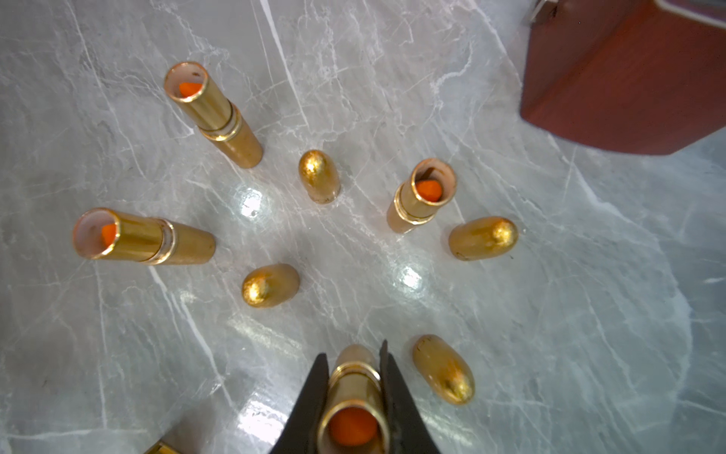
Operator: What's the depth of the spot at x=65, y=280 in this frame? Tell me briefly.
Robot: Around 5.5 in.
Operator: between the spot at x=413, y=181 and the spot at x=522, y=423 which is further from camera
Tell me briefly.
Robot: The spot at x=522, y=423 is further.
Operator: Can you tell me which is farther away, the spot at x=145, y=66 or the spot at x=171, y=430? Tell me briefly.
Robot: It's the spot at x=145, y=66.
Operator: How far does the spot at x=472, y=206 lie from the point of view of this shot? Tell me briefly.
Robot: That's 5.8 in.
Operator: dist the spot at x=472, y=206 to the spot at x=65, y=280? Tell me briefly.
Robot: approx 9.1 in
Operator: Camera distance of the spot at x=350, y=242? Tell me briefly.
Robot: About 5.7 in.
